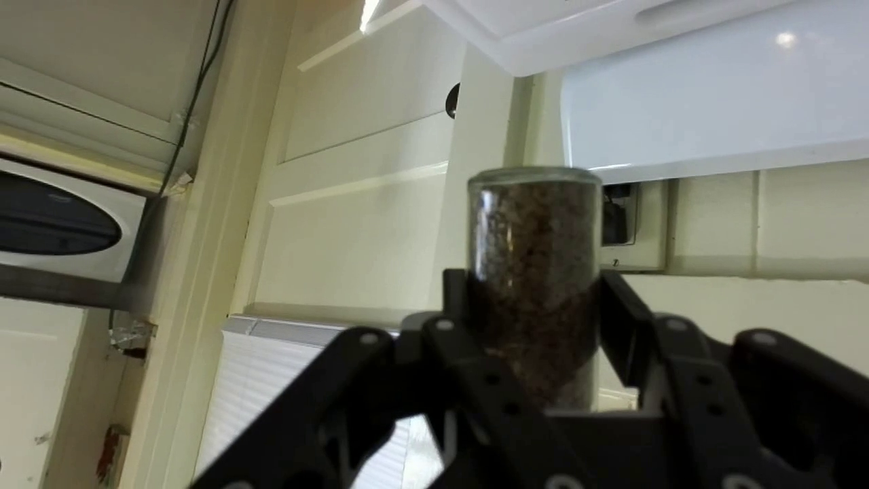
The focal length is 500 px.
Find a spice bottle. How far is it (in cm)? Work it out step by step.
Position in the image: (536, 238)
Endpoints: (470, 284), (595, 288)
Apparent size = sqrt((595 - 470)^2 + (288 - 284)^2) = 125 px
Actual size ≈ 3.8 cm
Distance from the camera = focal length * actual size / apparent size = 500 * 3.8 / 125 = 15.2 cm
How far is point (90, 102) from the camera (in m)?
1.190
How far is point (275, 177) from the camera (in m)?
1.258
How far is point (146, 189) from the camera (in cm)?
134.1
